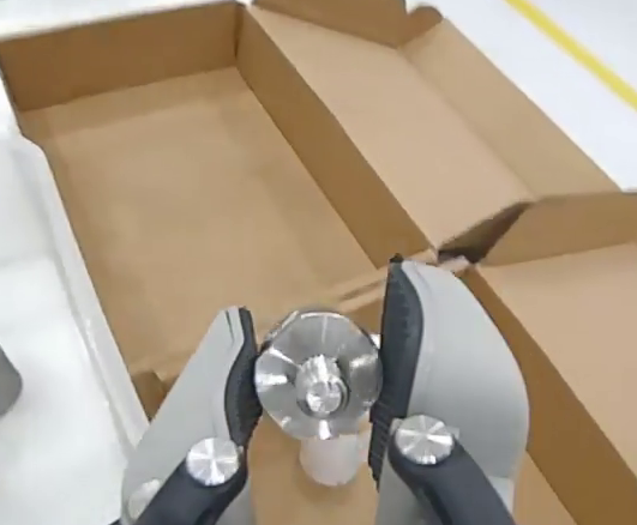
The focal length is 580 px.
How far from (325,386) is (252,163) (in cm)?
40.7

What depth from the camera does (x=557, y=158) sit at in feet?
1.763

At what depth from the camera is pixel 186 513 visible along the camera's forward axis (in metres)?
0.079

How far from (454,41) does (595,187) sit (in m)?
0.230

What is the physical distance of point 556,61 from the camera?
184.0 cm

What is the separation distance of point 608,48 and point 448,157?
5.971 feet

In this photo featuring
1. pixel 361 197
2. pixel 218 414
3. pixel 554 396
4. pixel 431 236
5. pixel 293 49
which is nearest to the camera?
pixel 218 414

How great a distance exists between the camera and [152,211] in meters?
0.452

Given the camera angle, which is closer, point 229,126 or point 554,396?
point 554,396

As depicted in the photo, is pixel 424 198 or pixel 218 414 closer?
pixel 218 414

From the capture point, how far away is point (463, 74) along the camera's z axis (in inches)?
23.96

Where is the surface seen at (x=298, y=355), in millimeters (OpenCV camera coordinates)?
(-4, 18, 113)

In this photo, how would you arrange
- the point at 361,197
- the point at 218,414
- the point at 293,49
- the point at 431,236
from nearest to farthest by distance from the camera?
1. the point at 218,414
2. the point at 431,236
3. the point at 361,197
4. the point at 293,49

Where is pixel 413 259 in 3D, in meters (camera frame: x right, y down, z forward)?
(0.059, -0.002, 0.363)

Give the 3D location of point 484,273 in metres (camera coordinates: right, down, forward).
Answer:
(0.105, 0.007, 0.367)

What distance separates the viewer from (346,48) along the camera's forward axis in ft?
1.860

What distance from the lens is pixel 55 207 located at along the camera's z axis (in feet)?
1.077

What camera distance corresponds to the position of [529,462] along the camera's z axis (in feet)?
1.187

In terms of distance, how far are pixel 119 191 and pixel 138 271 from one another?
0.265ft

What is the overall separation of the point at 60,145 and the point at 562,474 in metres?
0.452

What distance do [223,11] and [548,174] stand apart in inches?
13.01

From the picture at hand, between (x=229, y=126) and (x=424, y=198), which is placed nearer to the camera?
(x=424, y=198)

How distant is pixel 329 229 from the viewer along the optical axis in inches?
18.18
